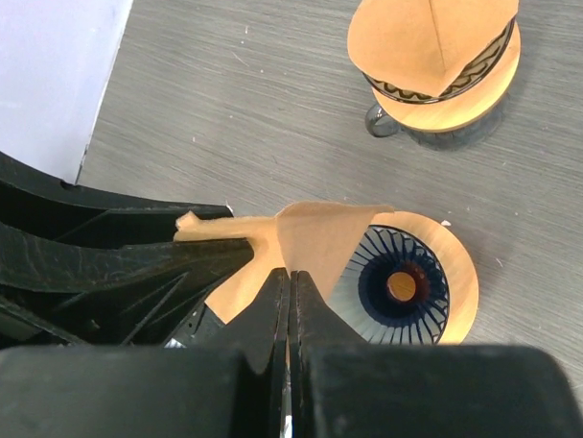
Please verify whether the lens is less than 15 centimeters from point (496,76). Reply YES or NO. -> NO.
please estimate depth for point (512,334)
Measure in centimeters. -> Approximately 40 centimeters.
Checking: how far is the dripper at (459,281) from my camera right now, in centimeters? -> I'd estimate 30 centimeters.
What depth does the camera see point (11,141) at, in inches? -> Looks like 26 inches.
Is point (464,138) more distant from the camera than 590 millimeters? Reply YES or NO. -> NO.
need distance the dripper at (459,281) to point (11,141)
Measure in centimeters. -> ~70 centimeters
